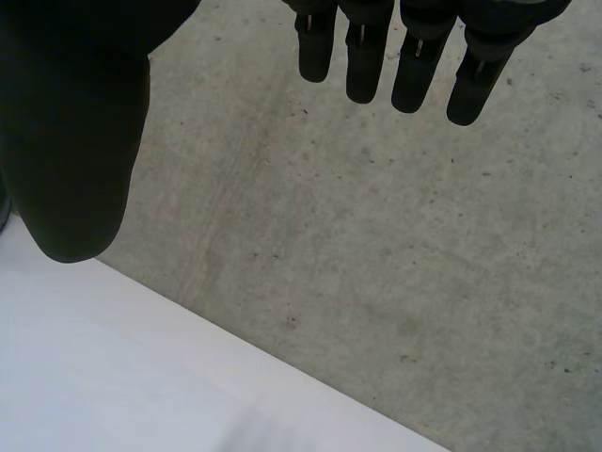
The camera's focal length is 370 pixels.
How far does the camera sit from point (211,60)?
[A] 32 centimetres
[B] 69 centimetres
B
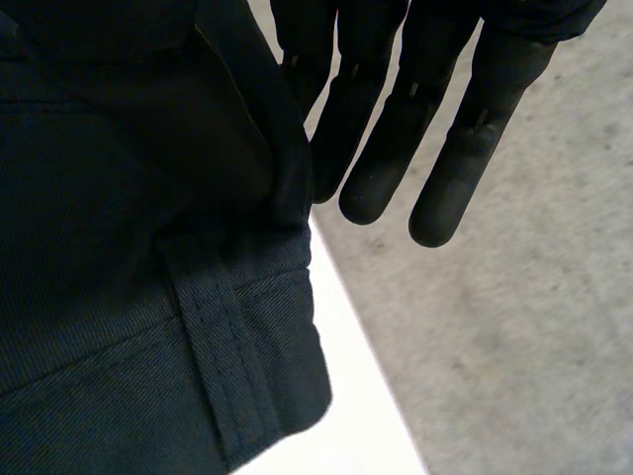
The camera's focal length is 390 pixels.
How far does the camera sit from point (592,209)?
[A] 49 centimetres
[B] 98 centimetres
A
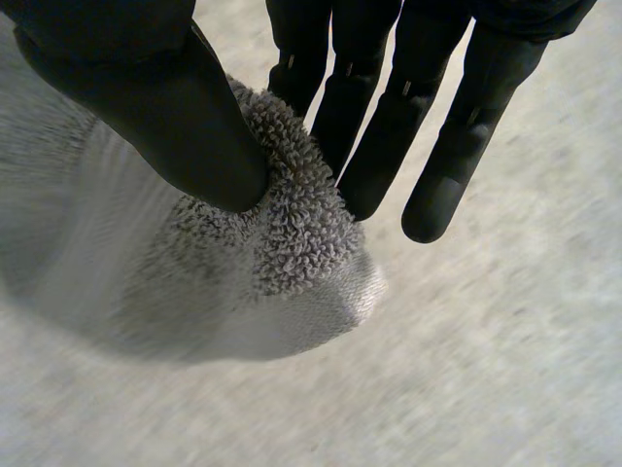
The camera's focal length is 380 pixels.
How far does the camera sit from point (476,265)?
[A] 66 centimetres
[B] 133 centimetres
A
